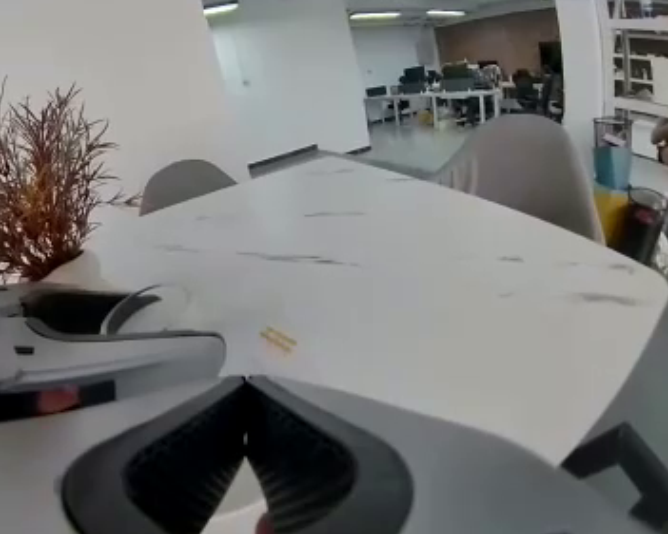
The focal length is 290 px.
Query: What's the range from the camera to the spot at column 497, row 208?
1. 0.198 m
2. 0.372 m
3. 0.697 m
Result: 2. 0.372 m
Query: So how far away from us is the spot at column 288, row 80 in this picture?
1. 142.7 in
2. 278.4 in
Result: 1. 142.7 in
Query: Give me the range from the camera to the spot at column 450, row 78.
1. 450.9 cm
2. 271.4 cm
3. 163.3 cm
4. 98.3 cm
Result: 1. 450.9 cm
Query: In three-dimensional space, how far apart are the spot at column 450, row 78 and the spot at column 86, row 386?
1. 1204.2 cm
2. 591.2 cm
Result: 2. 591.2 cm
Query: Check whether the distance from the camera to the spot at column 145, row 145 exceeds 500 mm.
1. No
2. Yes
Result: 2. Yes
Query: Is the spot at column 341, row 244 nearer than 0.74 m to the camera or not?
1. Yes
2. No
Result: 1. Yes
